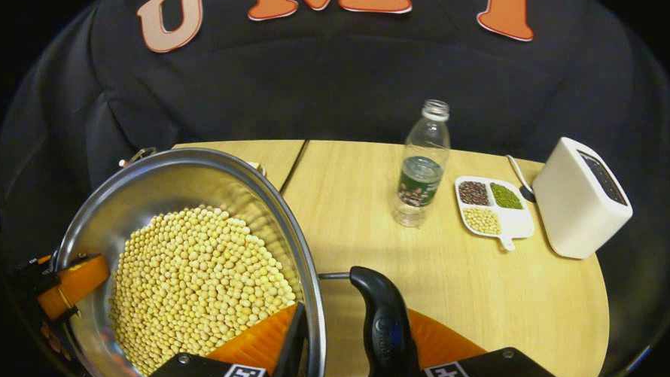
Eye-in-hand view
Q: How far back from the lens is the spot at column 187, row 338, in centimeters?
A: Looks like 13 cm.
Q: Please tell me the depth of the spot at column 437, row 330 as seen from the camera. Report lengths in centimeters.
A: The depth is 9 cm.
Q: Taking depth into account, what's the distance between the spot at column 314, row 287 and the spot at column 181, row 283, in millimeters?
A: Best guess: 136 mm.
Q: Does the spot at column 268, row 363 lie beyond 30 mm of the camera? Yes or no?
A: Yes
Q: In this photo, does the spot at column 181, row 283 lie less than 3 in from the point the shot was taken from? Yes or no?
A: No
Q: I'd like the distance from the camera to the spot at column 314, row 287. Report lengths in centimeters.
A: About 10 cm from the camera.
